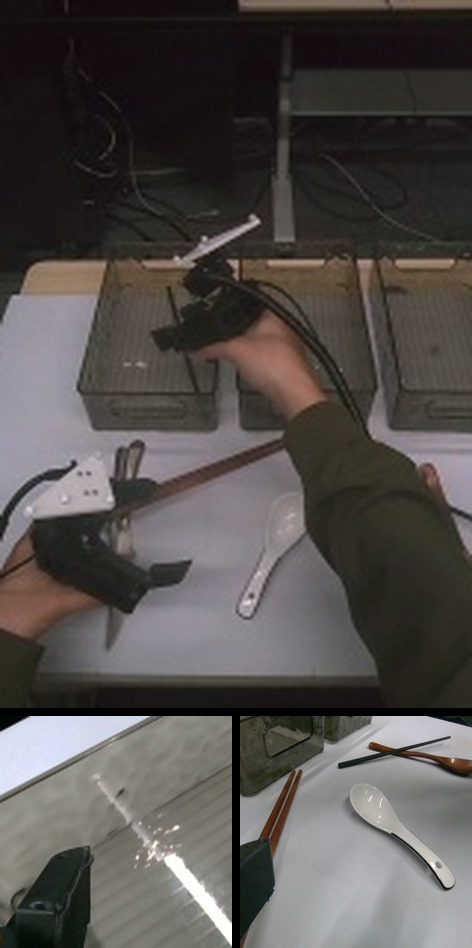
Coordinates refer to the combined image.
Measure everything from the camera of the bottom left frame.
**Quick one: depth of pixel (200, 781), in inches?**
Pixel (200, 781) sits 10.4 inches from the camera.

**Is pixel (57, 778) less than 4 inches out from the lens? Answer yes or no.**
No.

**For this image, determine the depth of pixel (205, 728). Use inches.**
Along the camera's viewing axis, pixel (205, 728) is 9.0 inches out.

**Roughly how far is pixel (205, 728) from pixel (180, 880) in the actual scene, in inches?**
The 3D distance between pixel (205, 728) and pixel (180, 880) comes to 3.7 inches.

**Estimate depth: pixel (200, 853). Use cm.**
Measured from the camera, pixel (200, 853) is 23.3 centimeters away.

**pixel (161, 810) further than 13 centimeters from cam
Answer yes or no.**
Yes.

